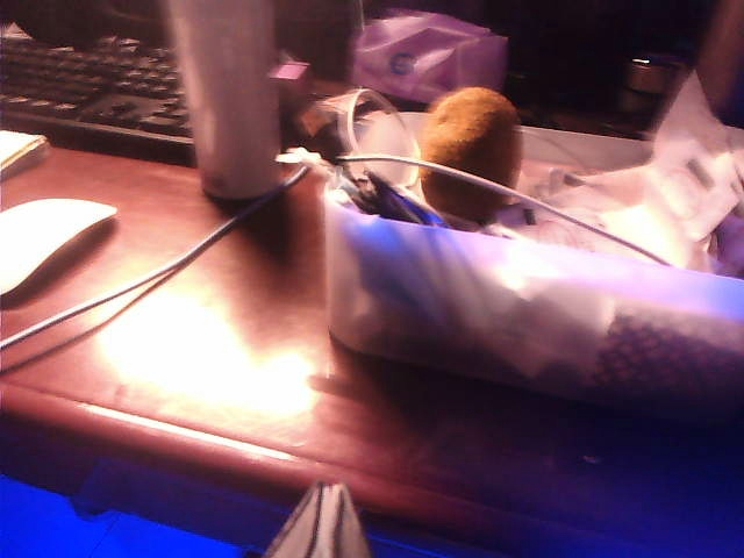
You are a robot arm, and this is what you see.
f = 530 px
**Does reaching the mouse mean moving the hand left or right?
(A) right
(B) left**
(B)

